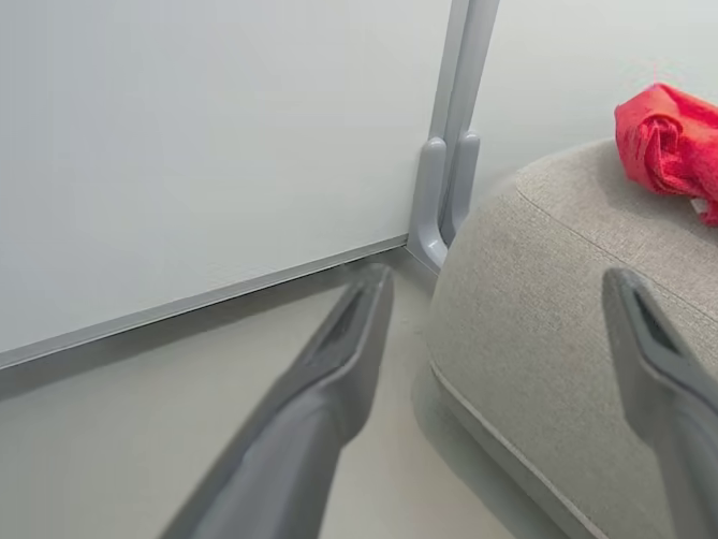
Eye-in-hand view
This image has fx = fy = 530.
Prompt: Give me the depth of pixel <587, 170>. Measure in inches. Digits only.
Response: 17.5

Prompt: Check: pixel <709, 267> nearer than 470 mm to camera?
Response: Yes

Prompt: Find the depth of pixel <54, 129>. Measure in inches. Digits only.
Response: 19.5

